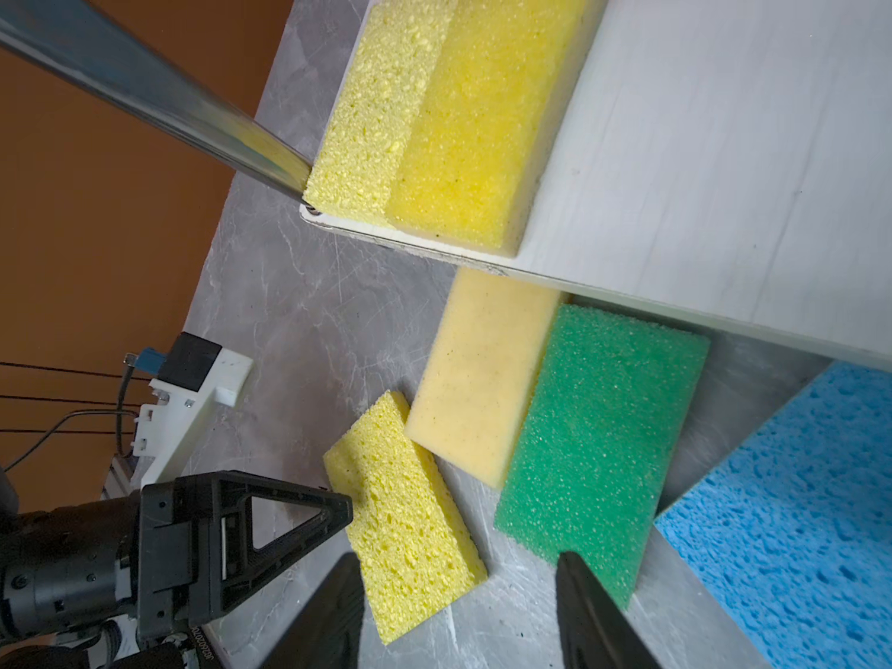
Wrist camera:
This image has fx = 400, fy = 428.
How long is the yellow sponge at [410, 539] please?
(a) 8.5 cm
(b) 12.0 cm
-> b
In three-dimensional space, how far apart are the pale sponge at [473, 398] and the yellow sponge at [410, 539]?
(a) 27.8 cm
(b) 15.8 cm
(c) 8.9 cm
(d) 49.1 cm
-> c
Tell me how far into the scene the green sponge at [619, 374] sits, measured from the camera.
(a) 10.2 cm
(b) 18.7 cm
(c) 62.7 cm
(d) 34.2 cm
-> b
